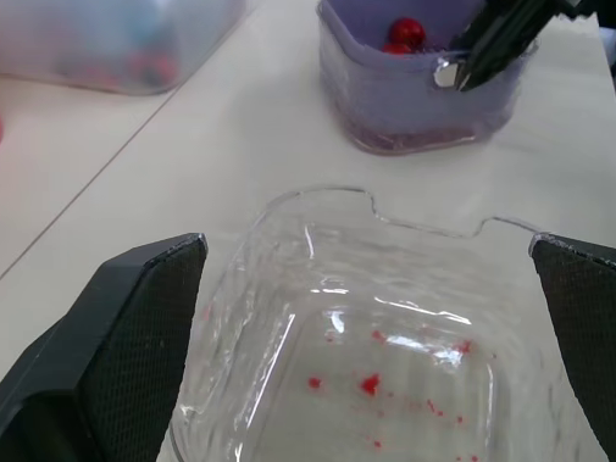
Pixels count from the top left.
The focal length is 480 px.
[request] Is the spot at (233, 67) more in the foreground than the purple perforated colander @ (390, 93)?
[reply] No
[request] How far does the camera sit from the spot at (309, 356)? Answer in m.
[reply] 0.256 m
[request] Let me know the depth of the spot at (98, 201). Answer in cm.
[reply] 34.3 cm
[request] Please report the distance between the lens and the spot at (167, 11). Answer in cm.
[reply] 39.6 cm
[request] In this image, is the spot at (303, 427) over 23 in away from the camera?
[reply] No
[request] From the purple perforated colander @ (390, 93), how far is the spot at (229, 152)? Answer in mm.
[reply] 134 mm
